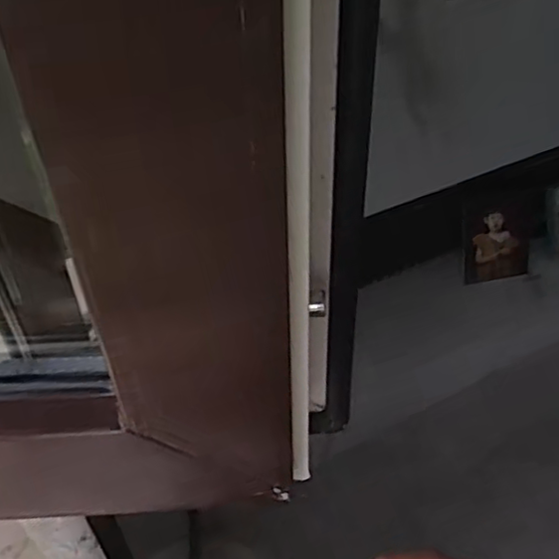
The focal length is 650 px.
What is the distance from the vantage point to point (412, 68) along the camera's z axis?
138.9 cm

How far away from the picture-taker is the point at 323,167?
0.22 meters

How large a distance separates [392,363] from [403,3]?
1.14 metres

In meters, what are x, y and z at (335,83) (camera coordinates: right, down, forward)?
(0.017, -0.059, 0.199)

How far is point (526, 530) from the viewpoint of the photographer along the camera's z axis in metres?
1.29

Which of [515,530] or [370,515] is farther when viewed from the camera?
[370,515]

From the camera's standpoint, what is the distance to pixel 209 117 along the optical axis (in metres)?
0.14

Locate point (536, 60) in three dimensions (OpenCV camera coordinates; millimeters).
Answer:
(551, -470, 1390)

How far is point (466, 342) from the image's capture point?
6.133ft

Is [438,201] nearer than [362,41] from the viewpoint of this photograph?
No

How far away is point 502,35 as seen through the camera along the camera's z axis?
1.46m

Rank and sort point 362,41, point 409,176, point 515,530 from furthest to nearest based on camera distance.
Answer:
point 409,176 > point 515,530 > point 362,41

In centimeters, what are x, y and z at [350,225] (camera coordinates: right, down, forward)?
(2.5, -1.9, 23.2)

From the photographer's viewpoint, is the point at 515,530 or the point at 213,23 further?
the point at 515,530

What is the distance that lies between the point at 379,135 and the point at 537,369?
0.70 metres

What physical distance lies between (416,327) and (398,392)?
0.866 feet

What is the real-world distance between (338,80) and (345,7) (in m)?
0.02

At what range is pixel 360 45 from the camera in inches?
7.41

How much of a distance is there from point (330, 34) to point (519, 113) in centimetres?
144.1

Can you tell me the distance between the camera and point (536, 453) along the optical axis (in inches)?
50.67

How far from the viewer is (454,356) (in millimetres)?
1930

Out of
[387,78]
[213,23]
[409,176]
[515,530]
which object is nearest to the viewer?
[213,23]

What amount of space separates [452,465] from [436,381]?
48.6 centimetres
